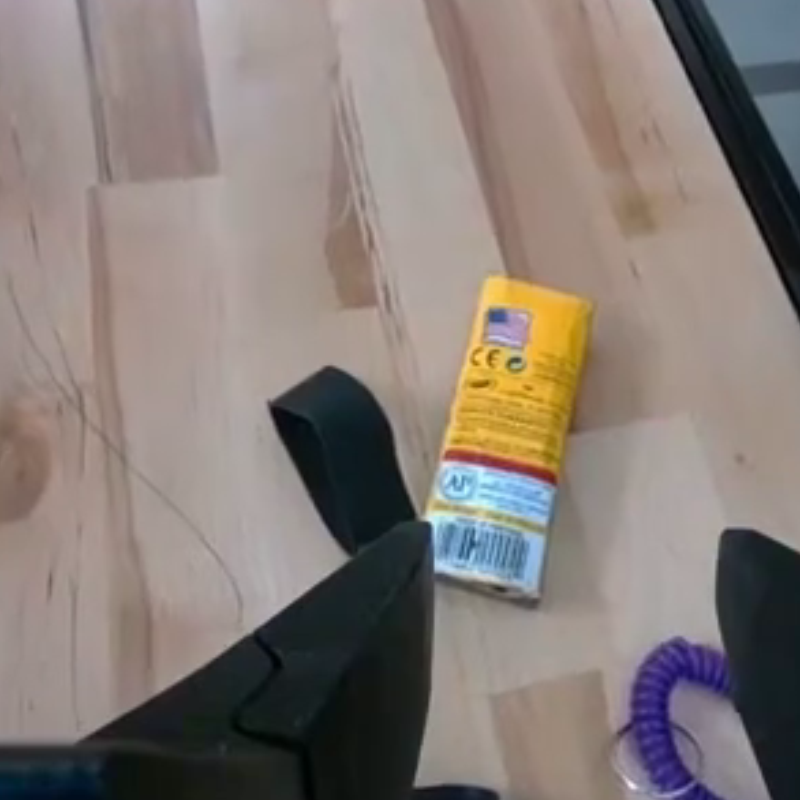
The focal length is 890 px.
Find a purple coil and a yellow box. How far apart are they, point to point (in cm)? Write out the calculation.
Purple coil: at (694, 749), depth ≈ 23.2 cm
Yellow box: at (509, 432), depth ≈ 25.1 cm
Gap in the image plane ≈ 9.6 cm
Depth gap = 25.1 - 23.2 = 1.9 cm
Distance = √(gap in the image plane² + depth gap²) = √(9.6² + 1.9²) = 9.8 cm
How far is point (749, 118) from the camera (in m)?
0.34
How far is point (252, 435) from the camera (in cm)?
26.2
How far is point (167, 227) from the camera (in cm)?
29.3
